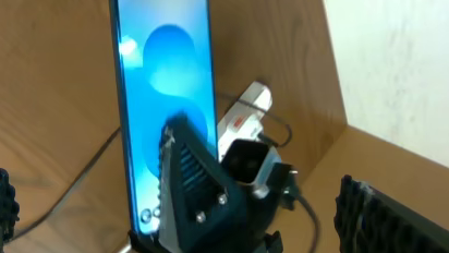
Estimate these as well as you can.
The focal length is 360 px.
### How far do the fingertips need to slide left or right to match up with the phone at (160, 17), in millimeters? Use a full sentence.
The arm's lateral step to align the jaws with the phone at (160, 17) is 11 millimeters to the left.

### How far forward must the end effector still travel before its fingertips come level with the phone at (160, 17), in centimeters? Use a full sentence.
Measured along the approach axis, the fingertips are short of the phone at (160, 17) by 14.0 centimeters.

